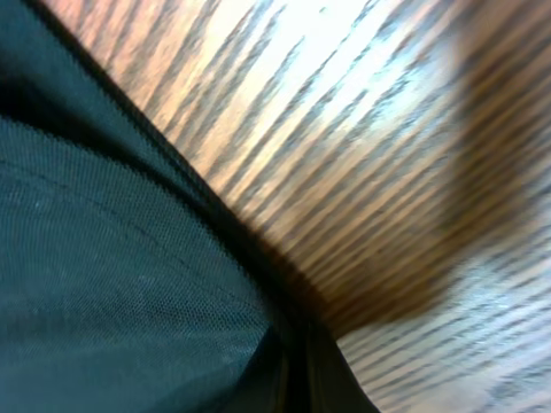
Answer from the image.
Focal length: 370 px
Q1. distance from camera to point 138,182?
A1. 0.096 meters

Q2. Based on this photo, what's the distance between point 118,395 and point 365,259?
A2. 0.116 meters

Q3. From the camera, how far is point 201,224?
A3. 0.094 meters

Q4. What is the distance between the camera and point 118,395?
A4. 0.143 meters

